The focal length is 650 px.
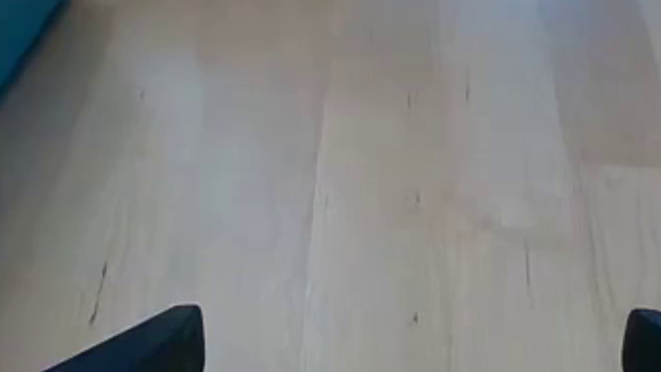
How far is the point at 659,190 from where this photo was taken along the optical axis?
237 mm

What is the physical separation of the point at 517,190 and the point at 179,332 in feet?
0.552

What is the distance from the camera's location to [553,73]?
271 millimetres

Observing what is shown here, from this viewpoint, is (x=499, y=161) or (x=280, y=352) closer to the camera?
(x=280, y=352)

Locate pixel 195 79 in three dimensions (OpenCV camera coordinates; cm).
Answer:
(-5.3, -4.2, 26.2)

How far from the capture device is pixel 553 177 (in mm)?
238

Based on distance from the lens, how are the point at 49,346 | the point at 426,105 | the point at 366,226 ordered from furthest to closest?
the point at 426,105 > the point at 366,226 > the point at 49,346

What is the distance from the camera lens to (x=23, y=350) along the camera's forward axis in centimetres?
19.4

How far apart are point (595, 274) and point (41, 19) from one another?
232 millimetres

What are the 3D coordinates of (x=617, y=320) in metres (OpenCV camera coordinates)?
(0.092, 0.043, 0.206)

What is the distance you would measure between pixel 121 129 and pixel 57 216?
42 mm

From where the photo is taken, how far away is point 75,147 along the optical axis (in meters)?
0.240

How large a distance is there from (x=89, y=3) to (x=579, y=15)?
0.707 feet

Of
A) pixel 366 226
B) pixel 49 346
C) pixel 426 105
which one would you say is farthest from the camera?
pixel 426 105

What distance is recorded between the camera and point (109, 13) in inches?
11.19

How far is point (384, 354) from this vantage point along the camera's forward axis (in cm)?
19.7

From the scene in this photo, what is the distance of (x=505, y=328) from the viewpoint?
20.3 centimetres

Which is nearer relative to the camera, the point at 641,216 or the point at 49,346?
the point at 49,346

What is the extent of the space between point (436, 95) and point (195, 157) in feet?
0.319

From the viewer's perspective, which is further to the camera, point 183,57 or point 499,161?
point 183,57

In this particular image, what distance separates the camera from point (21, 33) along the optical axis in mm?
251

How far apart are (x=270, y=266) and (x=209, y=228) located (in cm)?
2.6

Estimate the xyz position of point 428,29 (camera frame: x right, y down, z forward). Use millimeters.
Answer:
(42, -67, 284)
